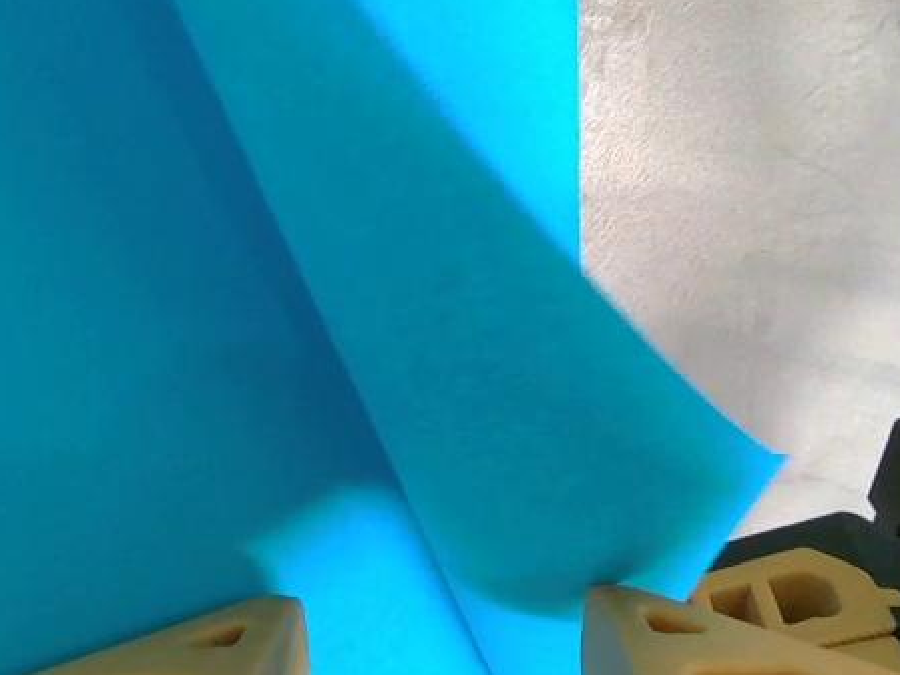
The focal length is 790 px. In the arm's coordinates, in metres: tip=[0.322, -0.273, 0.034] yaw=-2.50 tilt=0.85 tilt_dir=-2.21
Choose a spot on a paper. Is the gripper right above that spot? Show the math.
Paper: pixel (101, 262)
Where the gripper would land: (359, 578)
Error right in the image ~ -0.029 m
Error up in the image ~ 0.044 m
Image right, in the arm's axes = (cos(yaw), sin(yaw)) = (cos(-2.50), sin(-2.50)) = (-0.801, -0.598)
Image up, in the arm's axes = (-sin(yaw), cos(yaw)) = (0.598, -0.801)
Move = error right * image right + error up * image up = -0.029 * (-0.801, -0.598) + 0.044 * (0.598, -0.801) = (0.050, -0.018) m
New position = tip + move = (0.322, -0.273) + (0.050, -0.018) = (0.372, -0.291) m
Distance to move = sqrt(0.050**2 + (-0.018)**2) = 0.053 m
Lined up (within 0.02 m)? 0.053 >= 0.02, so no
